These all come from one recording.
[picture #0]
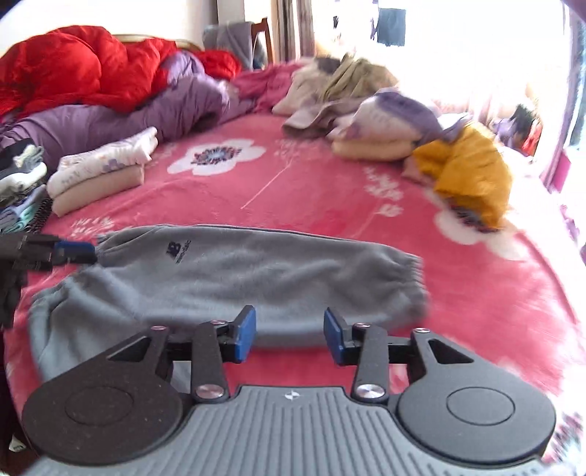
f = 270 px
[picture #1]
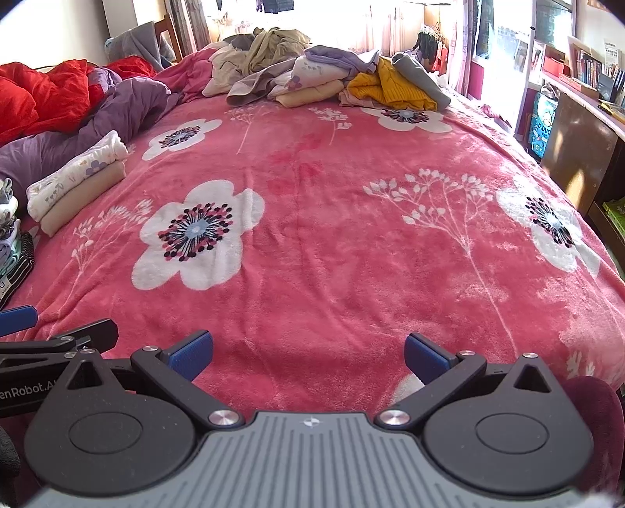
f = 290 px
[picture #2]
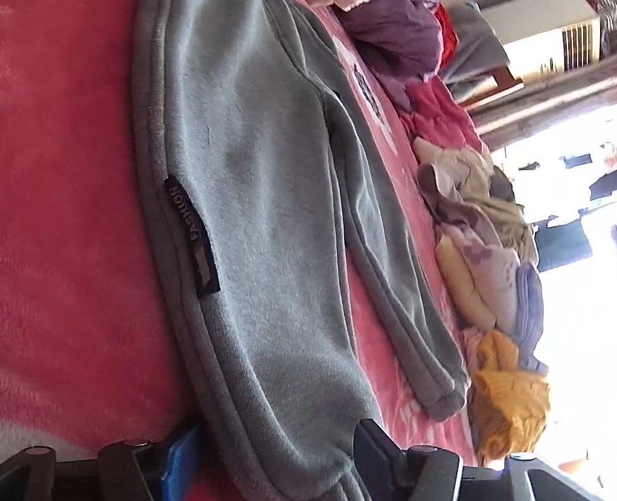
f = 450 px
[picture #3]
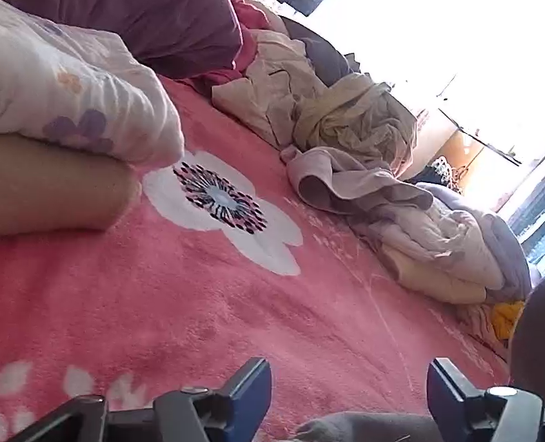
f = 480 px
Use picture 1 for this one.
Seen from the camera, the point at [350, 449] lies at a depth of 47mm.
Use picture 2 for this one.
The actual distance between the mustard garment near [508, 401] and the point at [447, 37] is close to 1285mm.
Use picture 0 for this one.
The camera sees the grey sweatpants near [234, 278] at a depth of 321mm.
